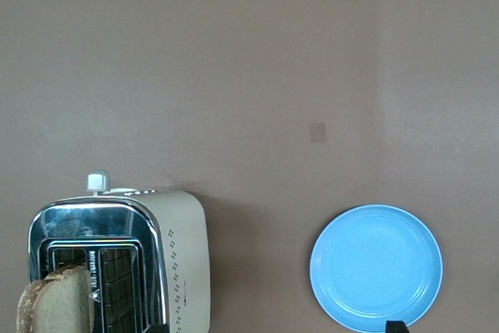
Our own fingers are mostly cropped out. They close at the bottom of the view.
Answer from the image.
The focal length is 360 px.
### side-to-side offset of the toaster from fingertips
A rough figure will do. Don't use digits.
Left one hundred sixty-seven millimetres

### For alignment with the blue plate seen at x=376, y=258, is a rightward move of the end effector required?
Yes

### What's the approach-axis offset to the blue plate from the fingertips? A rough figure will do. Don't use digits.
Three hundred ninety-four millimetres

